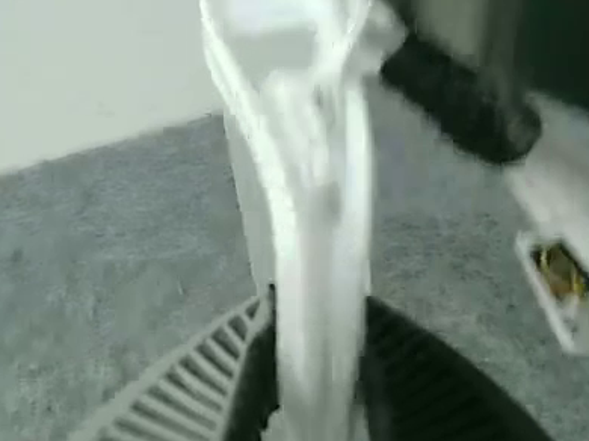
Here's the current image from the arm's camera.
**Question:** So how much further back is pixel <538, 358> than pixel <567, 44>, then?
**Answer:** 0.245 m.

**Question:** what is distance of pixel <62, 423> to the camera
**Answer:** 0.329 m.

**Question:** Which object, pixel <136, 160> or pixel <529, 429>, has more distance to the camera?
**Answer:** Pixel <136, 160>.

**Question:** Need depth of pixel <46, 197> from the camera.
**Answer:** 0.471 m.

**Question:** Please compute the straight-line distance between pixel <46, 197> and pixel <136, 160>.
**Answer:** 0.064 m.

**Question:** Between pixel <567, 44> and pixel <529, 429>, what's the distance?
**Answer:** 0.050 m.

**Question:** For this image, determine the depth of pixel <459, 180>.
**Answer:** 0.445 m.

